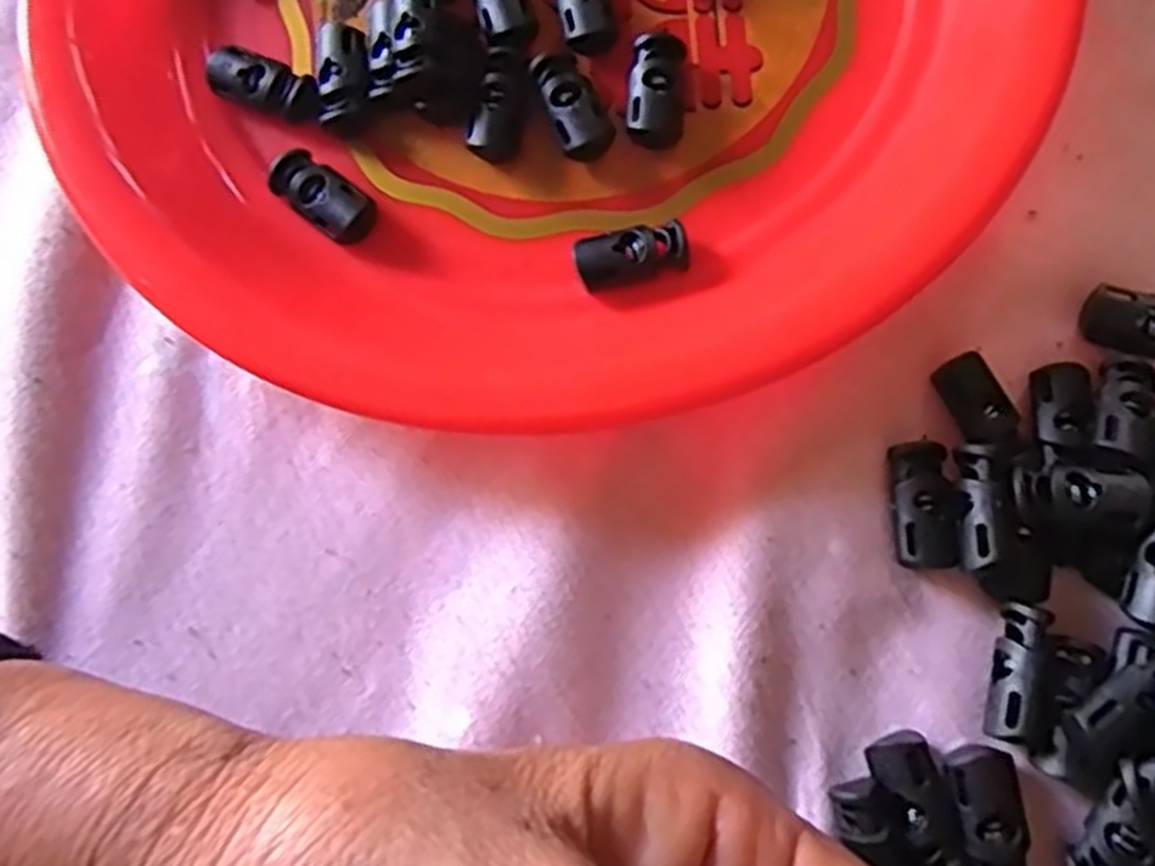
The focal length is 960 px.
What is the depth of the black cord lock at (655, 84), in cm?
24.2
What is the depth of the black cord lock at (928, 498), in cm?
21.2
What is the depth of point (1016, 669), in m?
0.196
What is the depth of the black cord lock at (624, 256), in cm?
23.1
